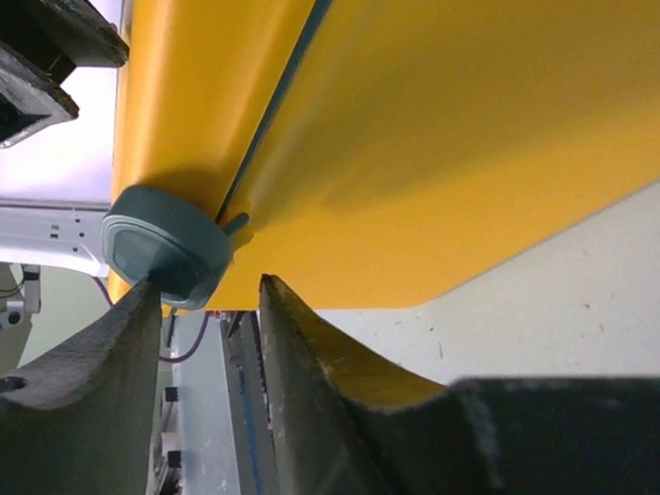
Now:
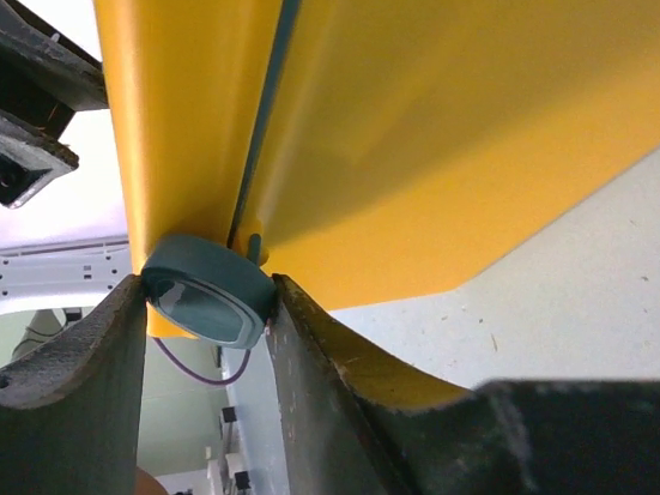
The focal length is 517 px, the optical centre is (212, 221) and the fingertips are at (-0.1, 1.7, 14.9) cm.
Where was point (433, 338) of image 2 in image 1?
[383, 341]
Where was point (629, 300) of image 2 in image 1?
[569, 324]
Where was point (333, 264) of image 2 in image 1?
[312, 259]
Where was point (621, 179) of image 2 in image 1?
[588, 221]
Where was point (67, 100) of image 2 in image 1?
[72, 52]
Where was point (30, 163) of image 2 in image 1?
[28, 106]
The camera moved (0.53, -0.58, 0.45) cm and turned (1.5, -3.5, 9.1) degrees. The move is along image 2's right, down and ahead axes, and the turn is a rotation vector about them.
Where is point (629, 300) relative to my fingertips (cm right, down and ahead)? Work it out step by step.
Match in image 1: (569, 324)
Lens distortion: small
Corrected for the turn = (569, 324) rotated by (-1.5, 3.5, -9.1) degrees = (633, 280)
Shift in y = 280 - 300 = -20 px
Pixels from centre = 280 - 221 = 59 px
Depth = (focal length · move down - pixels from centre · move ahead) / shift = (517 · (-0.58) - 59 · 0.45) / (-20) = (-299.86 - 26.55) / (-20) = -326.41 / (-20) = 16.3 cm
Right of the camera ≈ 13.3 cm
Down from the camera ≈ 2.5 cm
From the fingertips = (right, down, depth) - fingertips = (13.3, 2.5, 16.3) - (-0.1, 1.7, 14.9) = (13.4, 0.8, 1.4) cm
Between the fingers? no
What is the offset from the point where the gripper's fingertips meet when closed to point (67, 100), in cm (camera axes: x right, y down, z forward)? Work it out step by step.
Match in image 1: (72, 52)
Lens distortion: small
Corrected for the turn = (72, 52) rotated by (-1.5, 3.5, -9.1) degrees = (83, 90)
Shift in x = 83 - 67 = 16 px
Pixels from centre = 83 - 212 = -129 px
Depth = (focal length · move right - pixels from centre · move ahead) / shift = (517 · 0.53 - (-129) · 0.45) / 16 = (274.01 - (-58.05)) / 16 = 332.06 / 16 = 20.8 cm
Right of the camera = (x - centre x) · depth / focal length = (67 - 212) · 20.8 / 517 = -5.8 cm
Down from the camera = (y - centre y) · depth / focal length = (100 - 221) · 20.8 / 517 = -4.9 cm
From the fingertips = (right, down, depth) - fingertips = (-5.8, -4.9, 20.8) - (-0.1, 1.7, 14.9) = (-5.7, -6.6, 5.9) cm
Between the fingers? no
